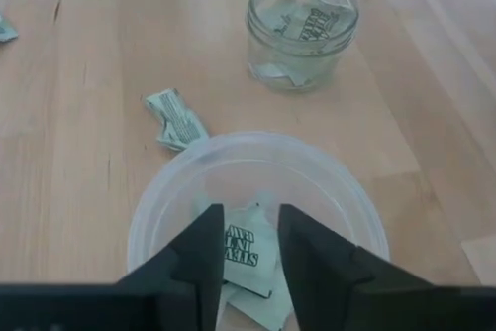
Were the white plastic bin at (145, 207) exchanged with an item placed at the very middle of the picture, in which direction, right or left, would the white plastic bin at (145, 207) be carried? right
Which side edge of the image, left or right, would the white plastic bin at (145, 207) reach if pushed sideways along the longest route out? right
